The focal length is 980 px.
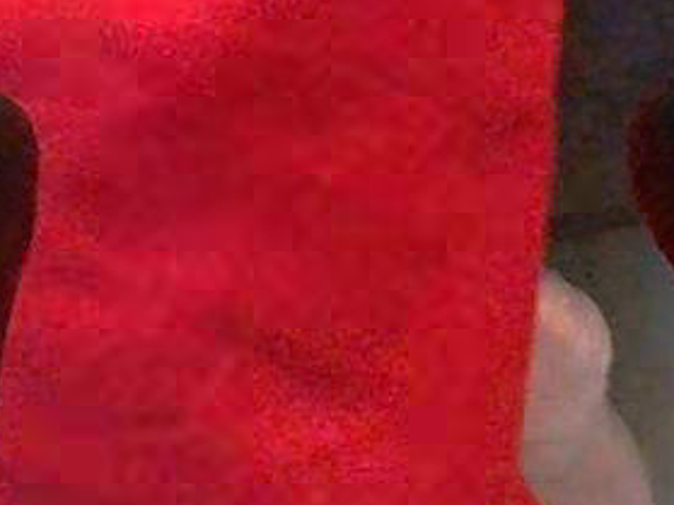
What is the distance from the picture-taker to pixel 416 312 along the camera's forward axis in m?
0.192

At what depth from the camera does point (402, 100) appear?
0.184 metres

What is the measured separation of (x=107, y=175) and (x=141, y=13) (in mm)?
30

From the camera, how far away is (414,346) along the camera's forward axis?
192 millimetres

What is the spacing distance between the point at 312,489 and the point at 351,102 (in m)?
0.070

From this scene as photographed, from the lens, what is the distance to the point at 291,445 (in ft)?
0.583

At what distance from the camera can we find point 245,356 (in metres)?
0.175

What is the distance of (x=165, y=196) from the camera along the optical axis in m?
0.172

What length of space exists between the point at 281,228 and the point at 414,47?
0.043 m

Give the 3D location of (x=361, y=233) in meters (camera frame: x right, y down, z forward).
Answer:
(0.004, -0.004, 0.185)

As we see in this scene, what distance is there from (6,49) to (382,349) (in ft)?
0.295

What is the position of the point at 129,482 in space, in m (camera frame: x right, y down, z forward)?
(-0.036, 0.039, 0.170)

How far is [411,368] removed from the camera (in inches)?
7.55

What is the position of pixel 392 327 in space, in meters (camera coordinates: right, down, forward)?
(0.010, 0.014, 0.189)

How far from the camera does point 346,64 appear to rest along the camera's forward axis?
17.9 cm

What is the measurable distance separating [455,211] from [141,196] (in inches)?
2.46

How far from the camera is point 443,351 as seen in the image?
0.640 ft
